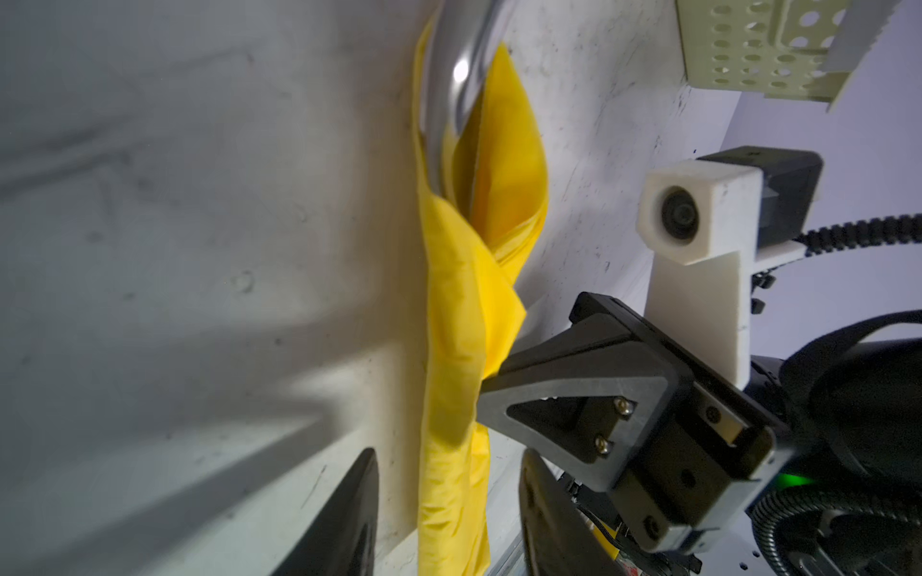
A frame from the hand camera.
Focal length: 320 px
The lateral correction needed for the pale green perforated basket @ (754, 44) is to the right.
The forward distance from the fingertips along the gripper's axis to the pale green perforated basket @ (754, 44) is 6.2 inches.
